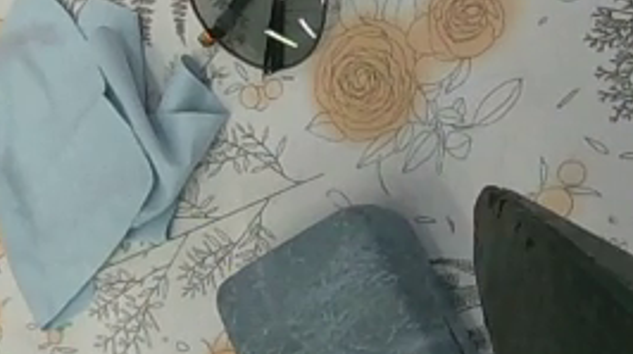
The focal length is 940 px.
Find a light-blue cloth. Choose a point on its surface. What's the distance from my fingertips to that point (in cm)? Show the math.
Where the fingertips would meet: at (205, 217), depth ≈ 14.9 cm
Light-blue cloth: at (89, 167), depth ≈ 38.8 cm
Forward = object depth − fingertip depth = 38.8 − 14.9 = 23.9 cm
Right of the fingertips ≈ -5.1 cm
Down from the fingertips ≈ 1.1 cm
Distance = √(forward² + right² + down²) = √(23.9² + (-5.1)² + 1.1²) = 24.5 cm
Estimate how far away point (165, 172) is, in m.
0.36
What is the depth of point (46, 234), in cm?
39.7
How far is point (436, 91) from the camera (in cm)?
31.4
